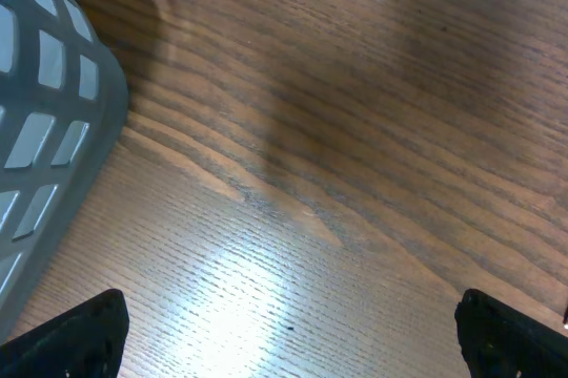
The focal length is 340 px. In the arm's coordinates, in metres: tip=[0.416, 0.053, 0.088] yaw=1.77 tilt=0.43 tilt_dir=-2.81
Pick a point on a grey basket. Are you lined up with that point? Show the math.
Grey basket: pixel (39, 87)
Going straight down, the gripper lands at: (298, 243)
Error right in the image ≈ -0.090 m
Error up in the image ≈ 0.069 m
Image right, in the arm's axes = (cos(yaw), sin(yaw)) = (cos(1.77), sin(1.77)) = (-0.198, 0.980)
Image up, in the arm's axes = (-sin(yaw), cos(yaw)) = (-0.980, -0.198)
Move = error right × image right + error up × image up = -0.090 × (-0.198, 0.980) + 0.069 × (-0.980, -0.198) = (-0.050, -0.102) m
Goal = tip + move = (0.416, 0.053) + (-0.050, -0.102) = (0.366, -0.049) m
Length of the move = √((-0.050)² + (-0.102)²) = 0.114 m
Lined up (within 0.02 m)? 0.114 ≥ 0.02, so no
